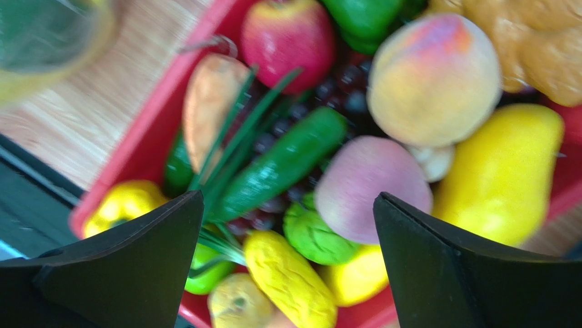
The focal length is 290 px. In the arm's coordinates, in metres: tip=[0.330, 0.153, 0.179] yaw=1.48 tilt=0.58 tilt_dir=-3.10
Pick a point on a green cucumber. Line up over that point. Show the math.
Green cucumber: at (283, 164)
Spot straight below the gripper: (294, 161)
Gap right in the picture ≈ -0.008 m
Gap up in the picture ≈ -0.002 m
Picture right, in the arm's axes = (cos(yaw), sin(yaw)) = (cos(1.48), sin(1.48)) = (0.091, 0.996)
Picture up, in the arm's axes = (-sin(yaw), cos(yaw)) = (-0.996, 0.091)
Move = gap right · picture right + gap up · picture up = -0.008 · (0.091, 0.996) + (-0.002) · (-0.996, 0.091) = (0.001, -0.008) m
Goal = tip + move = (0.330, 0.153) + (0.001, -0.008) = (0.331, 0.145) m
Distance to move = √(0.001² + (-0.008)²) = 0.008 m
Lined up to begin with (within 0.02 m)? 0.008 < 0.02, so yes
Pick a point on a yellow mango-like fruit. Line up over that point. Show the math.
Yellow mango-like fruit: at (502, 174)
Spot straight below the gripper: (294, 161)
Gap right in the picture ≈ 0.138 m
Gap up in the picture ≈ -0.006 m
Picture right, in the arm's axes = (cos(yaw), sin(yaw)) = (cos(1.48), sin(1.48)) = (0.091, 0.996)
Picture up, in the arm's axes = (-sin(yaw), cos(yaw)) = (-0.996, 0.091)
Move = gap right · picture right + gap up · picture up = 0.138 · (0.091, 0.996) + (-0.006) · (-0.996, 0.091) = (0.019, 0.137) m
Goal = tip + move = (0.330, 0.153) + (0.019, 0.137) = (0.349, 0.290) m
Distance to move = √(0.019² + 0.137²) = 0.138 m
Lined up to begin with (within 0.02 m)? 0.138 ≥ 0.02, so no
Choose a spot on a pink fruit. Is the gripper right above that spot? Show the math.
Pink fruit: at (368, 187)
Spot straight below the gripper: (294, 161)
Gap right in the picture ≈ 0.047 m
Gap up in the picture ≈ -0.007 m
Picture right, in the arm's axes = (cos(yaw), sin(yaw)) = (cos(1.48), sin(1.48)) = (0.091, 0.996)
Picture up, in the arm's axes = (-sin(yaw), cos(yaw)) = (-0.996, 0.091)
Move = gap right · picture right + gap up · picture up = 0.047 · (0.091, 0.996) + (-0.007) · (-0.996, 0.091) = (0.011, 0.046) m
Goal = tip + move = (0.330, 0.153) + (0.011, 0.046) = (0.341, 0.199) m
Distance to move = √(0.011² + 0.046²) = 0.047 m
Lined up (within 0.02 m)? 0.047 ≥ 0.02, so no
